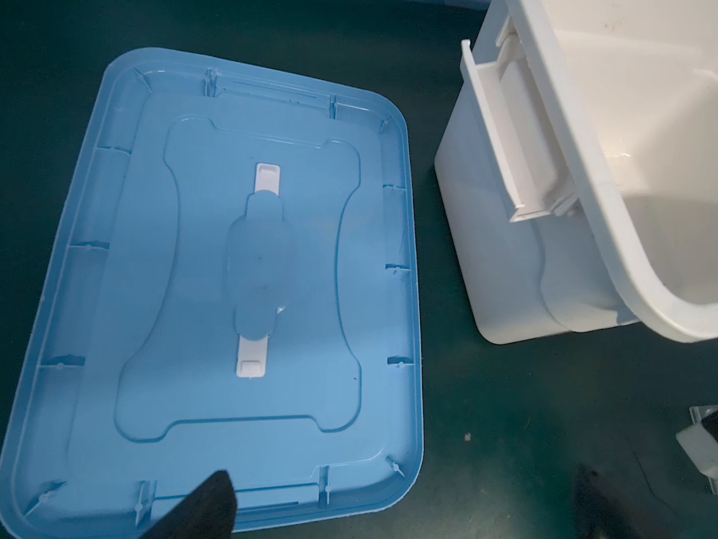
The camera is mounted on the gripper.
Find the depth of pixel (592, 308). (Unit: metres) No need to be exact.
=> Around 0.15 m
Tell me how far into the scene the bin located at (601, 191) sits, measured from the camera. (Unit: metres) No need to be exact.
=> Around 0.13 m
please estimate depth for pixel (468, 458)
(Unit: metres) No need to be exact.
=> Around 0.25 m
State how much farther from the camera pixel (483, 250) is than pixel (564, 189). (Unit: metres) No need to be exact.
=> Around 0.10 m
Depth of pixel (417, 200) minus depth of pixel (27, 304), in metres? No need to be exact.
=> Around 0.07 m
